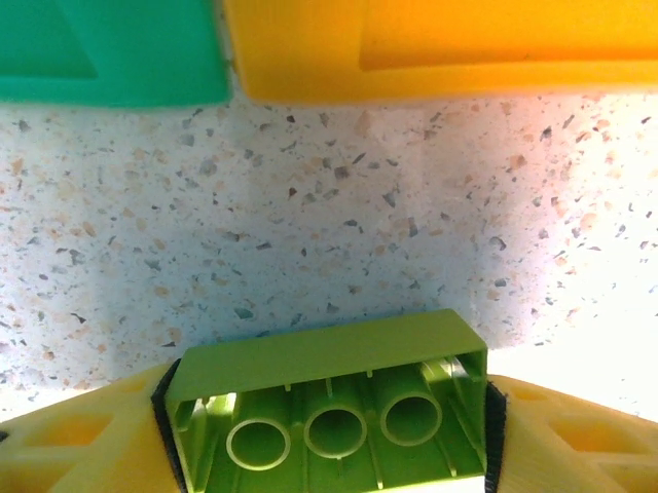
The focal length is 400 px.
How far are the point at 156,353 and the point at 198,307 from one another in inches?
0.65

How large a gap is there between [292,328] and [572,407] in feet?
0.197

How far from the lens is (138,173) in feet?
0.282

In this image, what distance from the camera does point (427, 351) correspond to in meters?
0.082

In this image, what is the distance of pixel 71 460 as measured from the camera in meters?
0.057

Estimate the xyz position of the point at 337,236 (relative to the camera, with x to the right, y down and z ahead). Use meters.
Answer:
(0.002, -0.002, 0.093)

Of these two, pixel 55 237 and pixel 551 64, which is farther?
pixel 55 237

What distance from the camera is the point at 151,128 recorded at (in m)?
0.084

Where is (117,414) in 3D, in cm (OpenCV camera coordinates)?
(-3.7, 3.0, 7.0)

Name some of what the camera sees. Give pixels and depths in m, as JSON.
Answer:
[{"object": "green bin", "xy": [103, 51], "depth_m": 0.048}, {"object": "lime green lego", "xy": [329, 354], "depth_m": 0.086}]

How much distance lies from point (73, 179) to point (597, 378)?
14.2 cm

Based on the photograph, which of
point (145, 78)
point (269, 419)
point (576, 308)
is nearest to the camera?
point (145, 78)

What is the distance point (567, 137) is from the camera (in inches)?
3.58

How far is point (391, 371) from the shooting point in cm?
8.9

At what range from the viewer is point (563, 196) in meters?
0.095

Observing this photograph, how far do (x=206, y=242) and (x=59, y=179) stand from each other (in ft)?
0.110

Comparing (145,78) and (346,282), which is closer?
(145,78)

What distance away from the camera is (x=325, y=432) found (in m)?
0.088
